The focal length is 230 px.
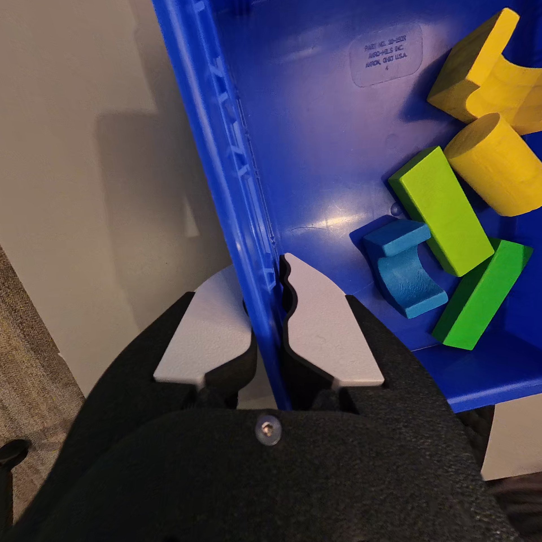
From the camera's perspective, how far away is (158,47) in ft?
0.426

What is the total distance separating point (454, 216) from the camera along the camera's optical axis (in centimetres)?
15.0

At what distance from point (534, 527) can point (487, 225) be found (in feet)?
1.442

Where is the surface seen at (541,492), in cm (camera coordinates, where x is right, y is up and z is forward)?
(38.3, -31.3, 32.2)

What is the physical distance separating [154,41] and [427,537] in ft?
0.710

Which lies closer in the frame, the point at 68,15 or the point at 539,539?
the point at 68,15

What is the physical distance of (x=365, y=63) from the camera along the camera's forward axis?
13.7 centimetres

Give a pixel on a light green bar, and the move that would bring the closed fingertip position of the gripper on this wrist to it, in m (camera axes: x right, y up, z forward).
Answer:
(443, 211), offset (0.113, 0.031, 0.005)

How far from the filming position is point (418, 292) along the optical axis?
158 mm

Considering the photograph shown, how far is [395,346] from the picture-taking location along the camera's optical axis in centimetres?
7.4

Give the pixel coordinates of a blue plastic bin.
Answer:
[308,146]

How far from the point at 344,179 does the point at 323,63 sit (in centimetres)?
6.7

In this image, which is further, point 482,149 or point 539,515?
point 539,515

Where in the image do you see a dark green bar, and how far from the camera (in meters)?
[481, 296], 0.171 meters

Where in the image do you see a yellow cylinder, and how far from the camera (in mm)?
(498,167), 132 mm

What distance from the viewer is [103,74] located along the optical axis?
13.2cm

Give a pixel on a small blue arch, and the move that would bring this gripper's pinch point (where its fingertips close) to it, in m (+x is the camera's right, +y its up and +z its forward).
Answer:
[404, 275], offset (0.096, -0.011, 0.018)

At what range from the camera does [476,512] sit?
0.137 ft

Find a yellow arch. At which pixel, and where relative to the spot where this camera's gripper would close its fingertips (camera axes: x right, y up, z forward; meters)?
[498, 73], offset (0.130, 0.105, -0.015)

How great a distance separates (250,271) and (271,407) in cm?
19.8

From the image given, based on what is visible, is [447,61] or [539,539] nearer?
[447,61]

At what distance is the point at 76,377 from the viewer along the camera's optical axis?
196 mm

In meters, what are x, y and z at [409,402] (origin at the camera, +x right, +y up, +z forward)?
(0.036, -0.034, 0.059)
